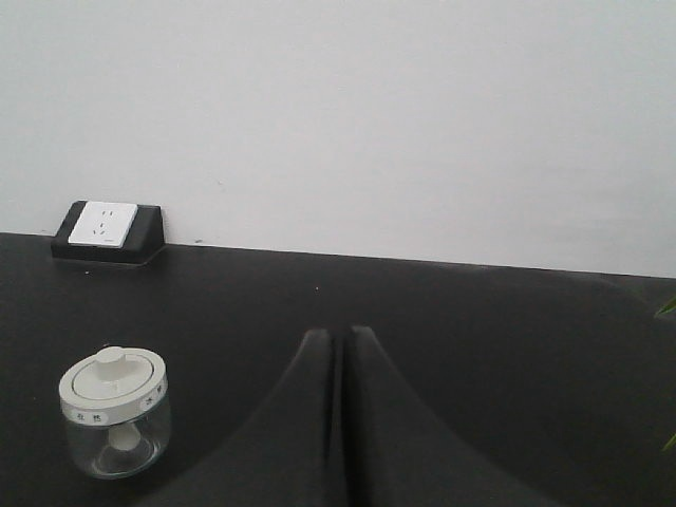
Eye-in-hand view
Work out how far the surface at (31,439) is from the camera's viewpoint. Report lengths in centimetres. Roughly 47.1 centimetres from the viewpoint.
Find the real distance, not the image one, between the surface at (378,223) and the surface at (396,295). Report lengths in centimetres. 15.0 centimetres or so.
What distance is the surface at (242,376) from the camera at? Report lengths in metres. It's roughly 0.563 metres from the lens.
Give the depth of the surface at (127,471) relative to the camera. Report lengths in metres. I'd say 0.427 metres.
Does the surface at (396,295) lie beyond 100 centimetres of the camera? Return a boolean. False
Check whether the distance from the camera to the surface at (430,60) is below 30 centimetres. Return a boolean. False
